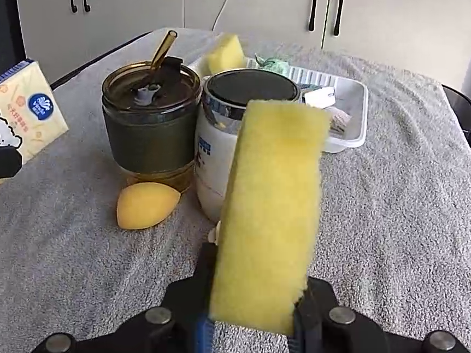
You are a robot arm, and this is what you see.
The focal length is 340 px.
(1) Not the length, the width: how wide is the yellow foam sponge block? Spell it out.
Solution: twenty-six millimetres
